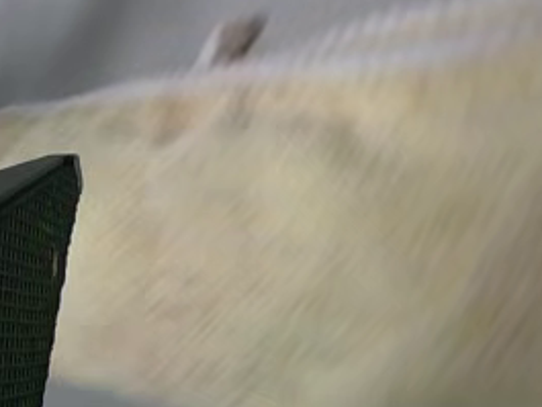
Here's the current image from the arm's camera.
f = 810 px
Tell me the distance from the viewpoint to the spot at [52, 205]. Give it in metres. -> about 0.095 metres
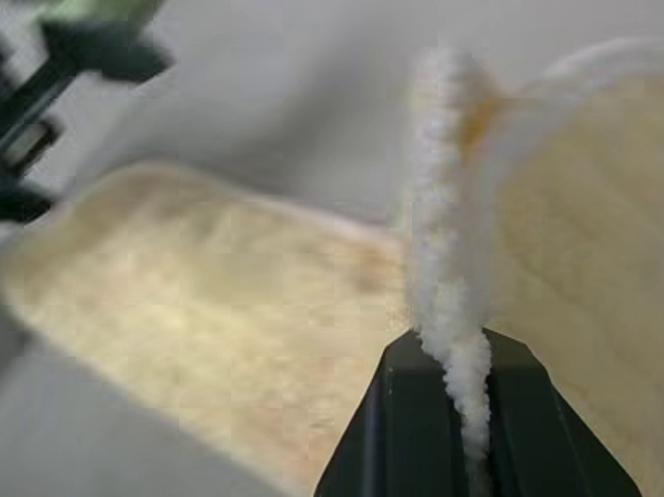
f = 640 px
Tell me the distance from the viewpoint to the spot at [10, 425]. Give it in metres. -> about 0.336 metres
